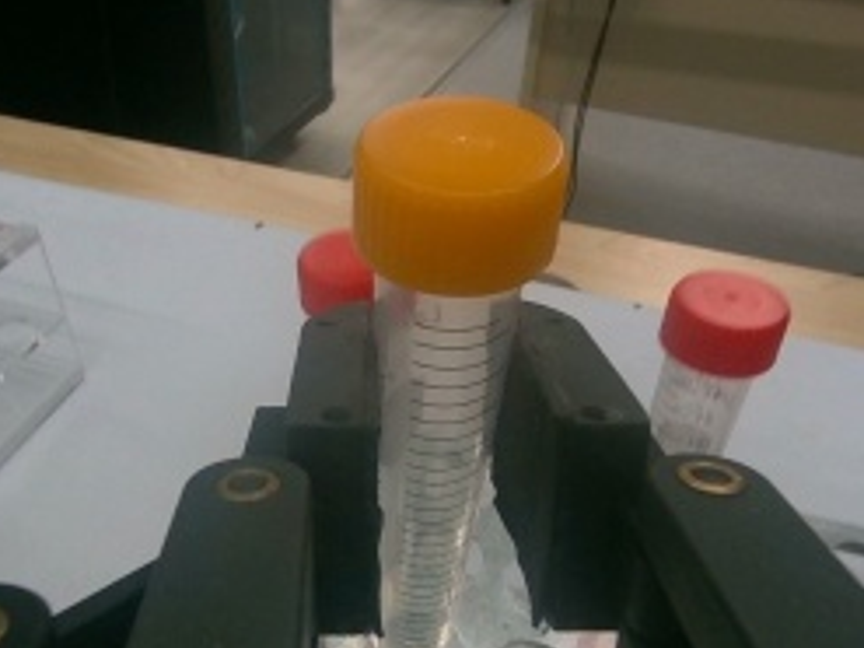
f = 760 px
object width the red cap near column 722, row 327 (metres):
0.020
